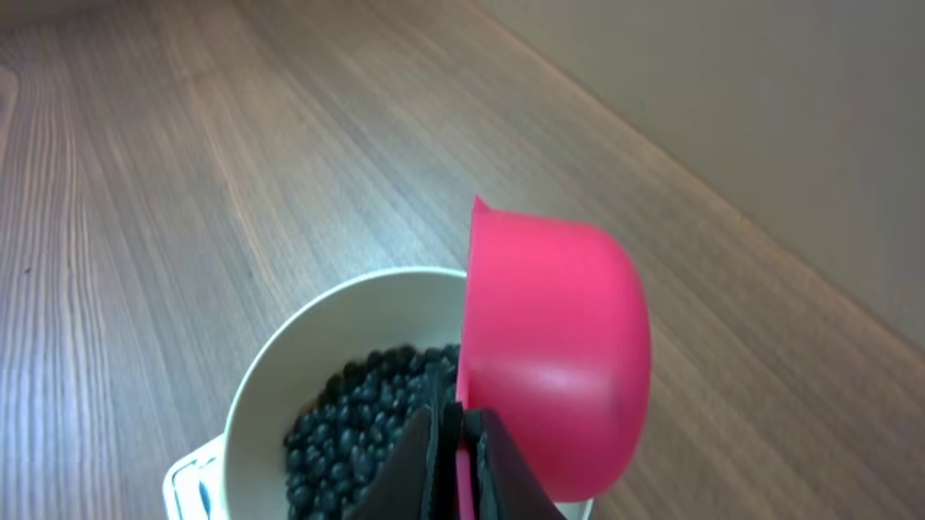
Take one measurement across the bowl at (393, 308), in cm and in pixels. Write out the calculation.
Real span ≈ 14.0 cm
Edge pixels: (221, 485), (434, 267)
Span in the image = sqrt((434 - 221)^2 + (485 - 267)^2) = 305 px
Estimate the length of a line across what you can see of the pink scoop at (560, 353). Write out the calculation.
Real span ≈ 4.8 cm
Edge pixels: (462, 345), (649, 362)
Span in the image = sqrt((649 - 462)^2 + (362 - 345)^2) = 188 px
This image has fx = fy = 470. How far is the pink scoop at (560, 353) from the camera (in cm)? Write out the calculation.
Depth = focal length * real span / span in the image = 470 * 4.8 / 188 = 12.0 cm
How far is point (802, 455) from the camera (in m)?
0.291
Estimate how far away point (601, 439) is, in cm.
11.3
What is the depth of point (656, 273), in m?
0.371
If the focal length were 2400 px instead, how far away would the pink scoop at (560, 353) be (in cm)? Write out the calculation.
Depth = focal length * real span / span in the image = 2400 * 4.8 / 188 = 61.3 cm
